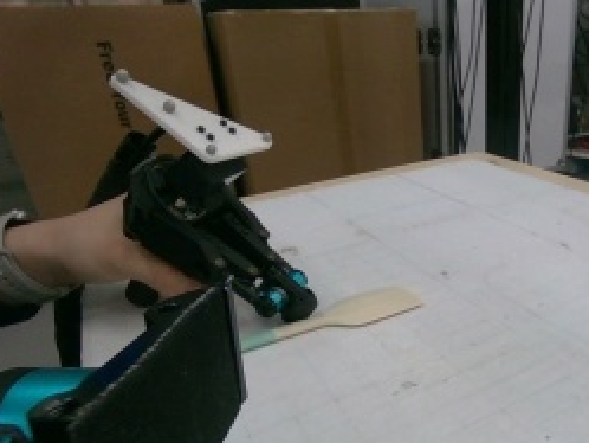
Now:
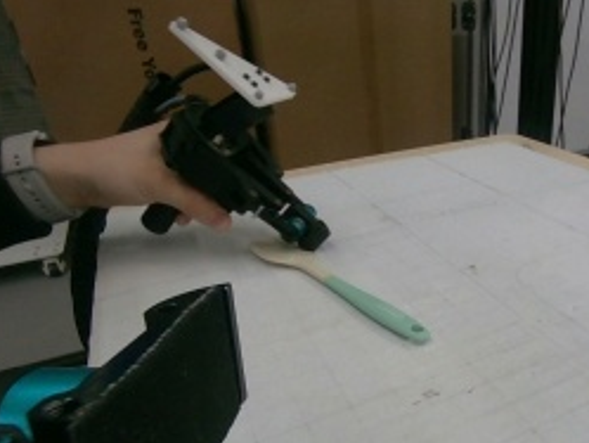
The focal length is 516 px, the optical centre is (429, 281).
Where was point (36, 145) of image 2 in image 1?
moved
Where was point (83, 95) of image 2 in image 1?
[53, 128]
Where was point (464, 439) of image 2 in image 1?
[441, 421]
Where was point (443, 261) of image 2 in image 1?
[417, 269]
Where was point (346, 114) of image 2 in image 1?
[318, 139]
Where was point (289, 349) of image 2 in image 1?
[275, 353]
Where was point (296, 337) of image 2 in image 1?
[281, 342]
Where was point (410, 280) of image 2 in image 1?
[386, 287]
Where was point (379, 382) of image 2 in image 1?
[361, 377]
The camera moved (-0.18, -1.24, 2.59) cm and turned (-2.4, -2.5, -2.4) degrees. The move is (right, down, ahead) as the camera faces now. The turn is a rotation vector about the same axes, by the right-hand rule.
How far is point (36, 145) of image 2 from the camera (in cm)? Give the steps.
In image 1: it moved, so can't triangulate
Estimated depth ≈ 37.6 cm
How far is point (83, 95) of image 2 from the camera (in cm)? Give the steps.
In image 1: (53, 128)
Lens distortion: small
Corrected for the turn = (53, 128) rotated by (2.4, 2.5, 2.4) degrees = (89, 94)
Parallax in x = 89 - 83 = 6 px, too small to triangulate
Estimated depth ≈ 155.9 cm
